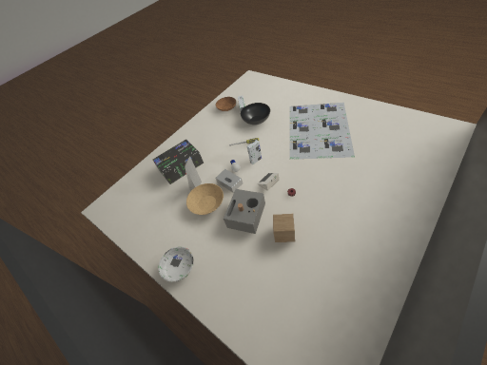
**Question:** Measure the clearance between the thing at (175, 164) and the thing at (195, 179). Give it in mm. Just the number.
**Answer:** 49

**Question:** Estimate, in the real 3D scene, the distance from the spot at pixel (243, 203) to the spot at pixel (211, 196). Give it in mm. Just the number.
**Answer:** 145

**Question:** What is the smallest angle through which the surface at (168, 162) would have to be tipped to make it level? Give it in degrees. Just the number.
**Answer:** 0

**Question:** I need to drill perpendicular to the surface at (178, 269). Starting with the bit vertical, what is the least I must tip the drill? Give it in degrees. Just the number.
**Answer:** 0

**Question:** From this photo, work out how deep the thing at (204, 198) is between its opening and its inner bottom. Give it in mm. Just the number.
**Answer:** 27

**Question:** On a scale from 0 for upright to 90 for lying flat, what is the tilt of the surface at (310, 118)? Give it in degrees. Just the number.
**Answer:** 90

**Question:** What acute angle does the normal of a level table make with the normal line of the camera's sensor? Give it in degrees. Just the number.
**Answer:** 40

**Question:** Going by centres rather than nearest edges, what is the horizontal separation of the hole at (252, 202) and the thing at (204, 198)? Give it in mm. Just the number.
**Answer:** 158

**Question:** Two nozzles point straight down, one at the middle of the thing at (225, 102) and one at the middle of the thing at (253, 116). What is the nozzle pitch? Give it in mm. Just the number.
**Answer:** 168

